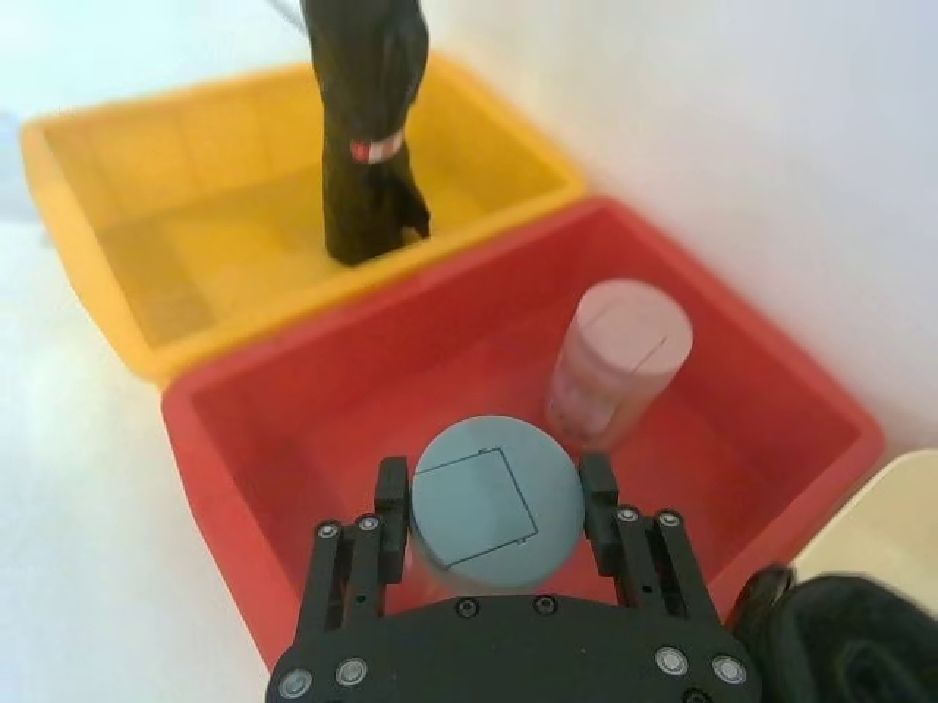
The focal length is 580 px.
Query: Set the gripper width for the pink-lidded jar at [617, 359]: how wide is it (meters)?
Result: Roughly 0.045 meters.
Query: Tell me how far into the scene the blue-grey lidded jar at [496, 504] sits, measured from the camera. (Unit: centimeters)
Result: Roughly 16.2 centimeters.
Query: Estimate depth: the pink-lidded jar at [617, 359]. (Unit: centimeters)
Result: Roughly 22.7 centimeters.
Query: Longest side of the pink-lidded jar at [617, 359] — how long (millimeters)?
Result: Roughly 78 millimeters.
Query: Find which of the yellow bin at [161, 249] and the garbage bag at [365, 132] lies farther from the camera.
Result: The yellow bin.
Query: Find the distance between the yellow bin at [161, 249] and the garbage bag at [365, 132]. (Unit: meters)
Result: Roughly 0.156 meters.
